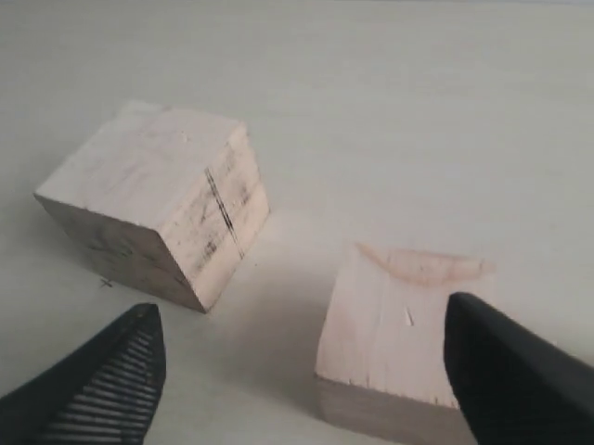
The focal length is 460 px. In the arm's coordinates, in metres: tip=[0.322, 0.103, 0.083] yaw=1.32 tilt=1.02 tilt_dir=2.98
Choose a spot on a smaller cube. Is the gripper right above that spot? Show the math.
Smaller cube: pixel (399, 324)
Where the gripper would land: (321, 399)
Gap right in the picture ≈ 0.031 m
Gap up in the picture ≈ 0.021 m
Picture right, in the arm's axes = (cos(yaw), sin(yaw)) = (cos(1.32), sin(1.32)) = (0.248, 0.969)
Picture up, in the arm's axes = (-sin(yaw), cos(yaw)) = (-0.969, 0.248)
Move = gap right × picture right + gap up × picture up = 0.031 × (0.248, 0.969) + 0.021 × (-0.969, 0.248) = (-0.013, 0.035) m
Goal = tip + move = (0.322, 0.103) + (-0.013, 0.035) = (0.309, 0.138) m
Length of the move = √((-0.013)² + 0.035²) = 0.037 m
Lined up (within 0.02 m)? 0.037 ≥ 0.02, so no
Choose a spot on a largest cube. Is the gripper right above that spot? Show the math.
Largest cube: pixel (159, 205)
Where the gripper would land: (321, 399)
Gap right in the picture ≈ -0.069 m
Gap up in the picture ≈ 0.079 m
Picture right, in the arm's axes = (cos(yaw), sin(yaw)) = (cos(1.32), sin(1.32)) = (0.248, 0.969)
Picture up, in the arm's axes = (-sin(yaw), cos(yaw)) = (-0.969, 0.248)
Move = gap right × picture right + gap up × picture up = -0.069 × (0.248, 0.969) + 0.079 × (-0.969, 0.248) = (-0.094, -0.047) m
Goal = tip + move = (0.322, 0.103) + (-0.094, -0.047) = (0.228, 0.056) m
Length of the move = √((-0.094)² + (-0.047)²) = 0.105 m
Lined up (within 0.02 m)? 0.105 ≥ 0.02, so no
